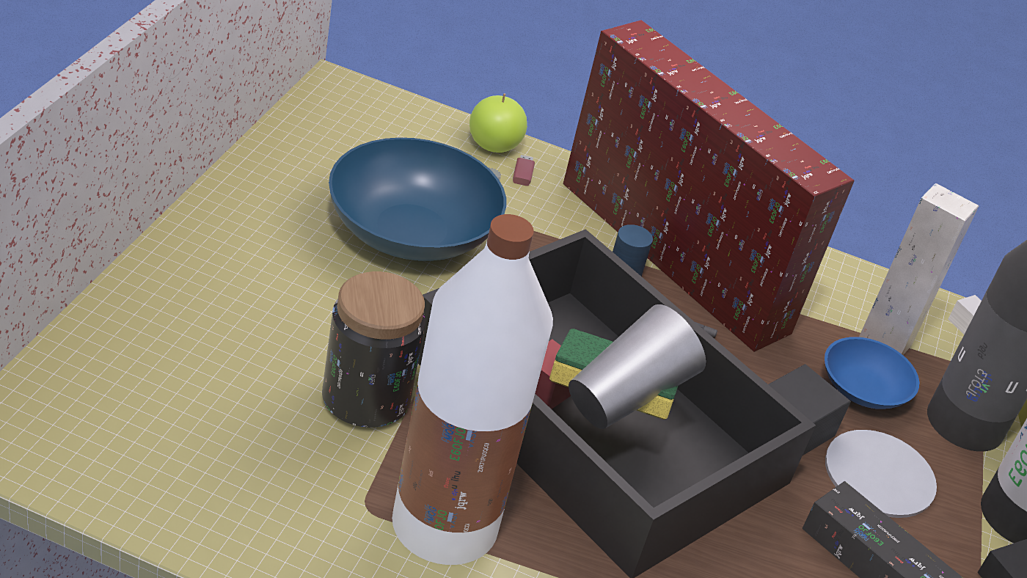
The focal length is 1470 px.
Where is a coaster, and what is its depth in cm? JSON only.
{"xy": [882, 472], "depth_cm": 133.5}
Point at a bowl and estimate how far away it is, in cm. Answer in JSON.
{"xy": [871, 372], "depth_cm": 143.7}
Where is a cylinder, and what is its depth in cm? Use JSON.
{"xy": [633, 246], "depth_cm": 145.1}
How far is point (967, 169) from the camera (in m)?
3.186
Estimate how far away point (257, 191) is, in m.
1.488
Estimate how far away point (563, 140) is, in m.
2.994
